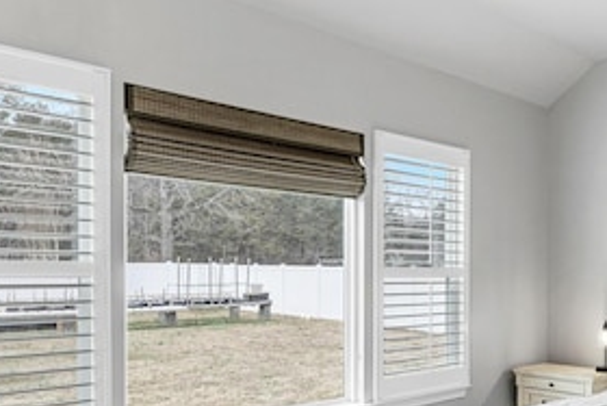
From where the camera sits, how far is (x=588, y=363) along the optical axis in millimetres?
4487

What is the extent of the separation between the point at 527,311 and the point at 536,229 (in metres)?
0.64

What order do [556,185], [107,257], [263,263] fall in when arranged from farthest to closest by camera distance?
[556,185]
[263,263]
[107,257]

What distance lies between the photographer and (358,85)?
3.92 m

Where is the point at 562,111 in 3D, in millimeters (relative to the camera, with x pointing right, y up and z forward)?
(1987, 712, 4866)

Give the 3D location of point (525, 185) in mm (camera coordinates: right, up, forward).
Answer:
(1665, 142, 4751)

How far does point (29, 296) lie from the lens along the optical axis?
9.35ft

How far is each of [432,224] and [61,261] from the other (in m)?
2.17

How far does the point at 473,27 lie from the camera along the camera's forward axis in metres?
4.04

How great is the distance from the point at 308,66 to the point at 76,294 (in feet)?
5.44

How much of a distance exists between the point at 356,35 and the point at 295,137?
0.75m

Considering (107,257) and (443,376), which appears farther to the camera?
(443,376)

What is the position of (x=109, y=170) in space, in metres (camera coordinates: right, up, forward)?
(-0.78, 0.12, 3.08)

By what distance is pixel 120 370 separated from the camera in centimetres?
301

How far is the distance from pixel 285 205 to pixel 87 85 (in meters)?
1.12

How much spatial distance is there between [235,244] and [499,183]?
2.02 m

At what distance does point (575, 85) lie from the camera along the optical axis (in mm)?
4790

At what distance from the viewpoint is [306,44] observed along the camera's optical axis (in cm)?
374

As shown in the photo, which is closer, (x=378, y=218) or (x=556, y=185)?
(x=378, y=218)

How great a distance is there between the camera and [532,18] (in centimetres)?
404

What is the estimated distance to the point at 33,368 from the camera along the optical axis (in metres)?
2.82

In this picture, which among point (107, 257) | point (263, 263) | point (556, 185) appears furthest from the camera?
point (556, 185)

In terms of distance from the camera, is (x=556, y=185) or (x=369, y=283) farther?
(x=556, y=185)
